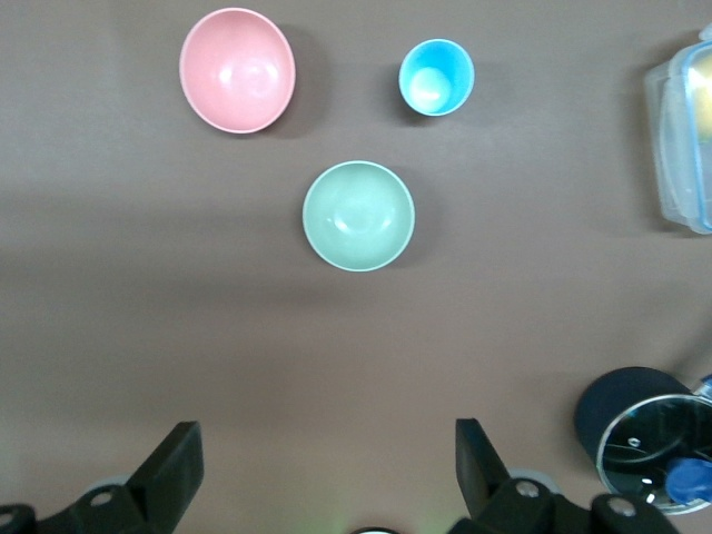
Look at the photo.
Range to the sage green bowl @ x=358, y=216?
approximately 22.3 inches
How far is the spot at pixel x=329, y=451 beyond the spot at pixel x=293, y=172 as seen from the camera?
approximately 4.1 inches
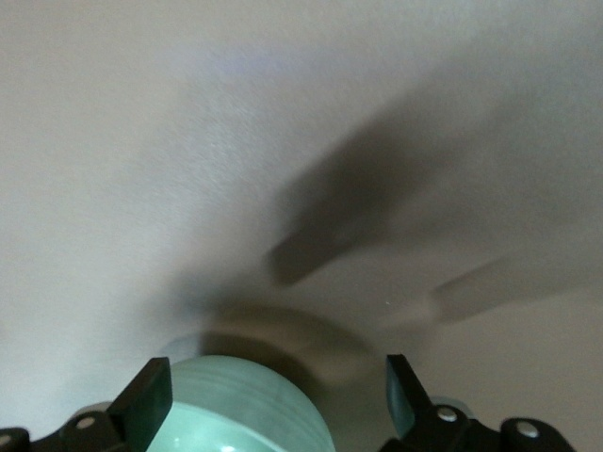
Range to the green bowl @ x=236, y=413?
approximately 6.2 inches
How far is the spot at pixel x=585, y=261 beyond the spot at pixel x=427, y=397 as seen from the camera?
approximately 0.8 inches
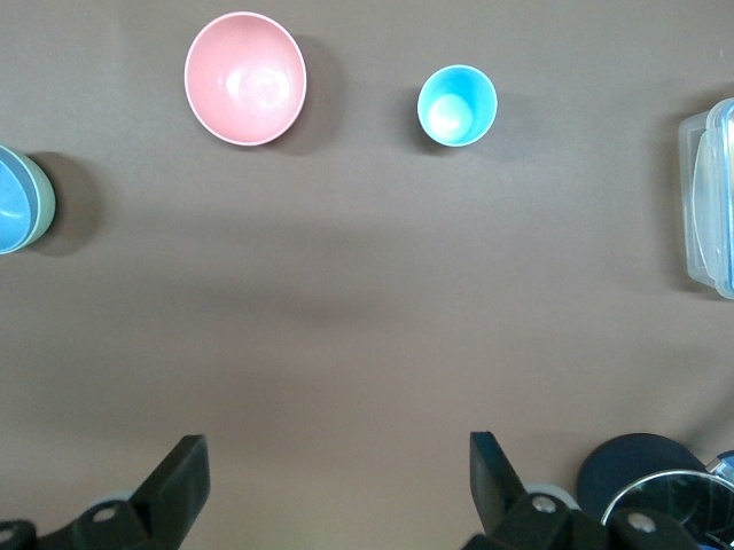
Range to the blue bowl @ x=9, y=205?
approximately 22.0 inches
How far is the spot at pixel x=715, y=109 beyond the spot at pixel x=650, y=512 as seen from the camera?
approximately 13.9 inches
